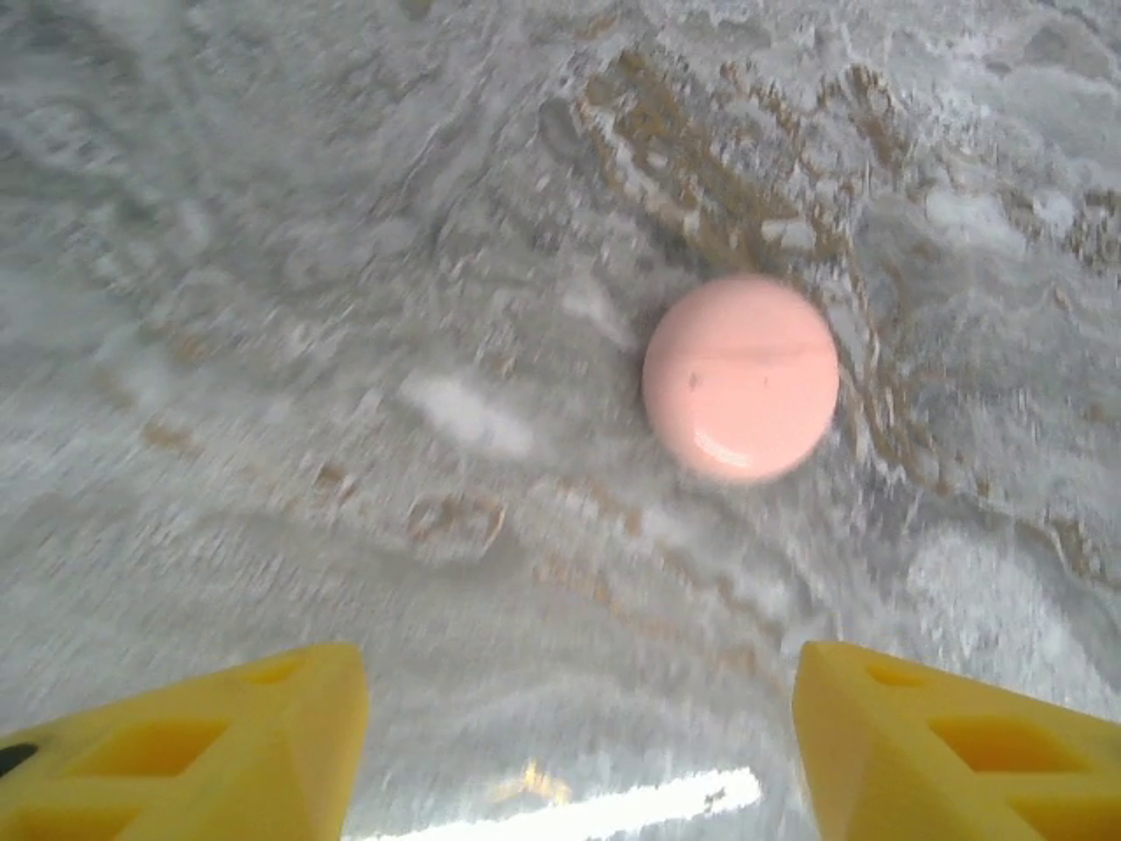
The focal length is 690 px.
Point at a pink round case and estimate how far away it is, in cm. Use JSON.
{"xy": [741, 377], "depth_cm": 15.6}
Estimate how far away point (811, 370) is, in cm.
16.0
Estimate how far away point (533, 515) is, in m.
0.168
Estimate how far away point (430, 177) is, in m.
0.156
